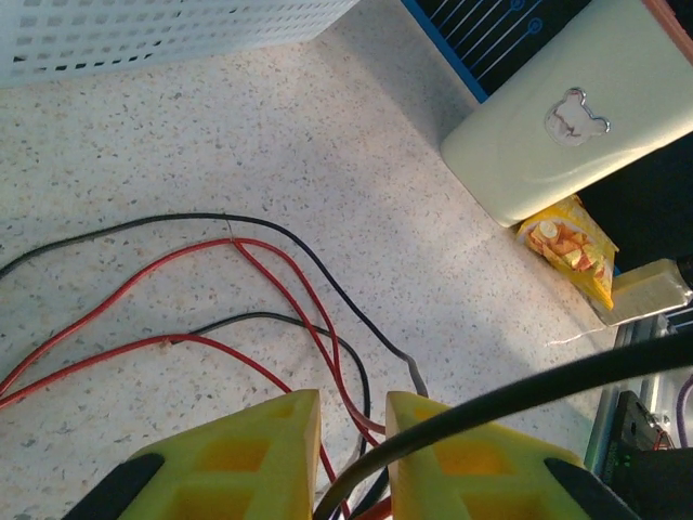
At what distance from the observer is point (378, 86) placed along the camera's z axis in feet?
1.407

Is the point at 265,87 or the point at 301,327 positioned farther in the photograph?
the point at 265,87

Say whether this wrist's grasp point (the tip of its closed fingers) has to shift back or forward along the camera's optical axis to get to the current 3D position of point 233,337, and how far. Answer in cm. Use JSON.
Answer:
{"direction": "forward", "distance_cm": 14.1}

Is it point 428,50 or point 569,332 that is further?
point 428,50

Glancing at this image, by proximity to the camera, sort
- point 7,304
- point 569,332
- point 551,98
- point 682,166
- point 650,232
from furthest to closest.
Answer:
point 650,232, point 682,166, point 569,332, point 551,98, point 7,304

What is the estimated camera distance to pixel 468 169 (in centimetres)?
42.6

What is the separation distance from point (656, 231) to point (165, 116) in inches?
23.47

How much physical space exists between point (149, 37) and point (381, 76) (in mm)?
263

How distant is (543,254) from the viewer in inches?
17.00

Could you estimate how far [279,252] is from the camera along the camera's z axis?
0.893 feet

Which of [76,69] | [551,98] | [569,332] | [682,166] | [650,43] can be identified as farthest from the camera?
[682,166]

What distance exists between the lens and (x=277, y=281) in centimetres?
26.2

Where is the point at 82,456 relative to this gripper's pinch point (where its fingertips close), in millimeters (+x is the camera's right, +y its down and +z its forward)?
(-112, 49, 82)

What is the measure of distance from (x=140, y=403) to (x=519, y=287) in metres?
0.347

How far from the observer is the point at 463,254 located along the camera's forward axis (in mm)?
388

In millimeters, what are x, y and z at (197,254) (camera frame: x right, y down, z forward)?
(-86, -3, 243)

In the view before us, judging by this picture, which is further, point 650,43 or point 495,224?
point 495,224

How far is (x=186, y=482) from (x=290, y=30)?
0.352 meters

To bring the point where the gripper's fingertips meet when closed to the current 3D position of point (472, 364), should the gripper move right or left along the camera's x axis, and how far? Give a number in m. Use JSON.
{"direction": "right", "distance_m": 0.098}

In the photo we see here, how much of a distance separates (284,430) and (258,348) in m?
0.173

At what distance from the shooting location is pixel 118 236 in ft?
0.729

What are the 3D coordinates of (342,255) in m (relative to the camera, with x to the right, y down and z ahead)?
(-0.003, -0.003, 0.305)

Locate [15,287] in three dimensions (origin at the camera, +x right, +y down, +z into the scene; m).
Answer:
(-0.149, 0.013, 0.188)

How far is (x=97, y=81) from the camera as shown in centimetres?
25.4

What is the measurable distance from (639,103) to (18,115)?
1.344 feet

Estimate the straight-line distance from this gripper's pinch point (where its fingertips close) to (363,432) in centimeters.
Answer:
17.1

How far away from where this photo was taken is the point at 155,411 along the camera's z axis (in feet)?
0.647
